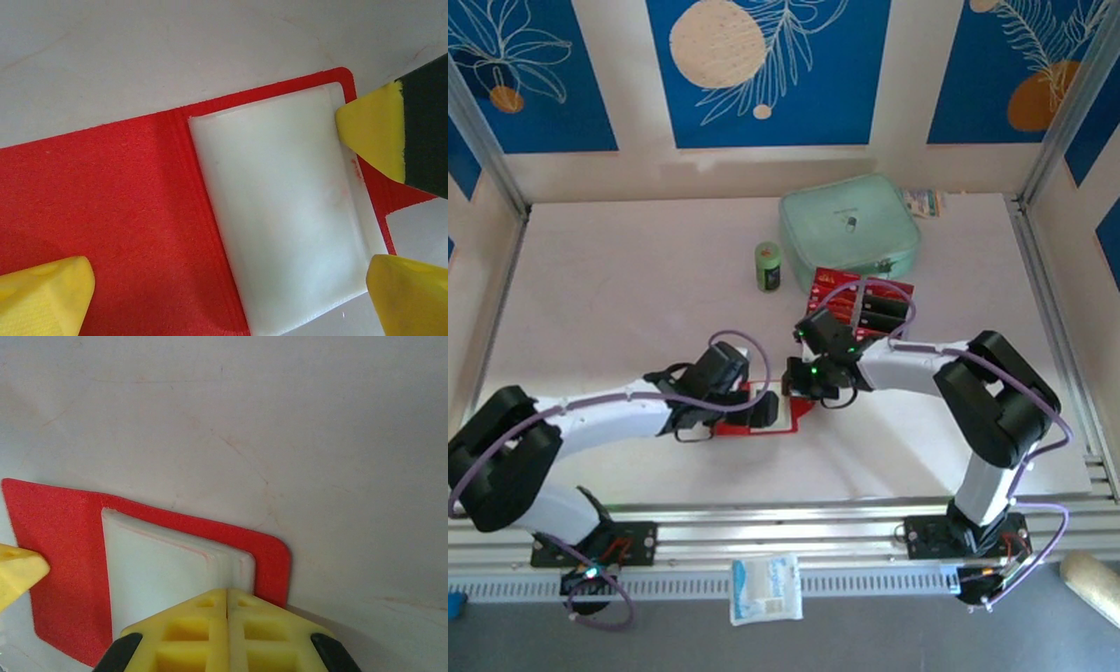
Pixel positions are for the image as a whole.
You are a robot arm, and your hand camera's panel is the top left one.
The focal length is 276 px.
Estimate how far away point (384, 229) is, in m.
0.143
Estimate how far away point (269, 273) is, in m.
0.123
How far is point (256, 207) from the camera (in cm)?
12.1
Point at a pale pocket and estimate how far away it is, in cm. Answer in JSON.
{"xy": [287, 210], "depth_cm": 12.6}
